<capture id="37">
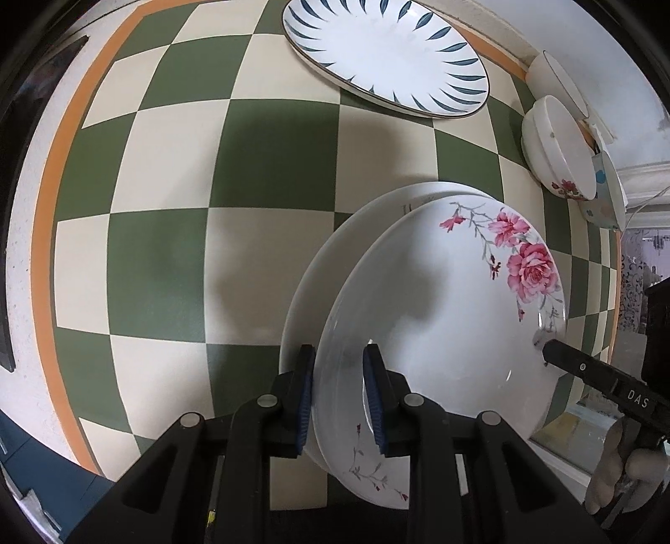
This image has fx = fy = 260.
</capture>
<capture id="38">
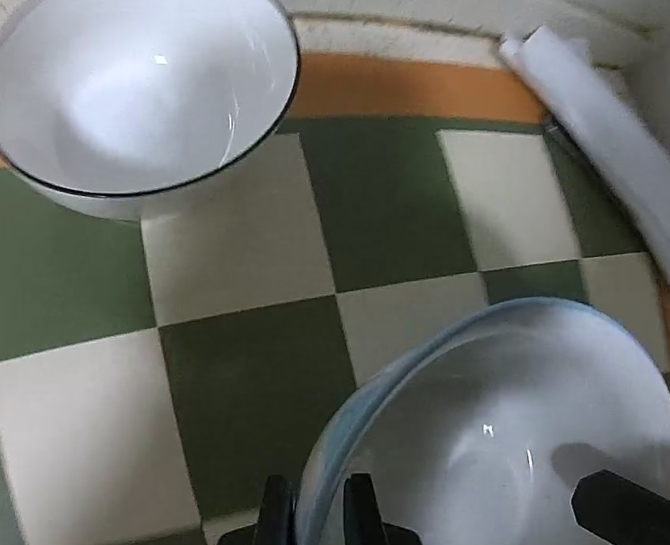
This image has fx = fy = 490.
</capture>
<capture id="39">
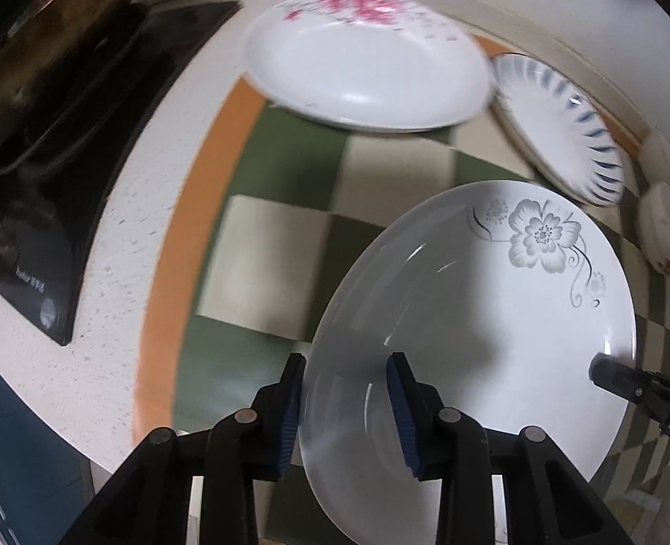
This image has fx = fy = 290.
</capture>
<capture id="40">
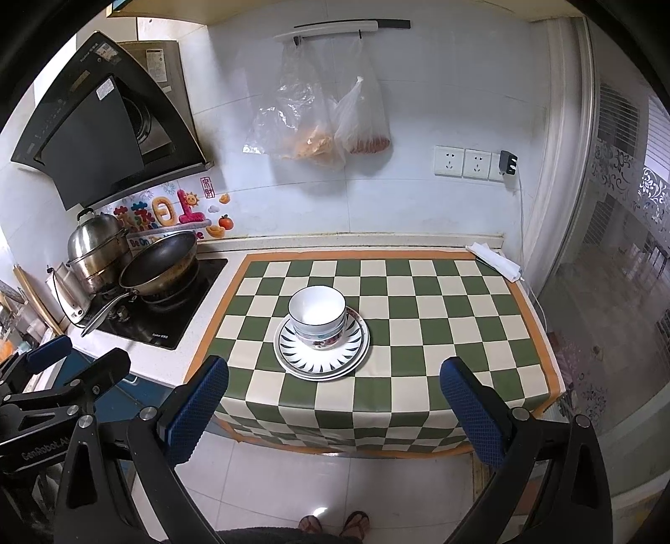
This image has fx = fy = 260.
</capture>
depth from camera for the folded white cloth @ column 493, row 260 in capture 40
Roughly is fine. approx. 28 inches
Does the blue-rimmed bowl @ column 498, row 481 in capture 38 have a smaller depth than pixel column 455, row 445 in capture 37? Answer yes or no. no
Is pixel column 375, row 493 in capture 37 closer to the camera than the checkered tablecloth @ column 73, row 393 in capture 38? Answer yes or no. yes
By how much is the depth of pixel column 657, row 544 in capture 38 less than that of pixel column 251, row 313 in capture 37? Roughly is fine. 2 inches
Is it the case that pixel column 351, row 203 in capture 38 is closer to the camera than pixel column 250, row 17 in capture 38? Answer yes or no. no
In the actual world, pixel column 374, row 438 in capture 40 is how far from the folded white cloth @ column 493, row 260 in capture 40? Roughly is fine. approx. 25 inches
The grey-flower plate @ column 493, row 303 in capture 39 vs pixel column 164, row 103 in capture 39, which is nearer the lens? the grey-flower plate @ column 493, row 303 in capture 39
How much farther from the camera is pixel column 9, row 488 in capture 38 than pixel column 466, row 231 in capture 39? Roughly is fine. 1 inch
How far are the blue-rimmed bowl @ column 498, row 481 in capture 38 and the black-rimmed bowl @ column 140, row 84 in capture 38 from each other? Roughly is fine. approx. 9 inches
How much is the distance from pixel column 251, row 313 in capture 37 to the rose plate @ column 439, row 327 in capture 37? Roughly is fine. approx. 5 inches
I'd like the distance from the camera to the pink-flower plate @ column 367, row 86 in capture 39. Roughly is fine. approx. 8 inches
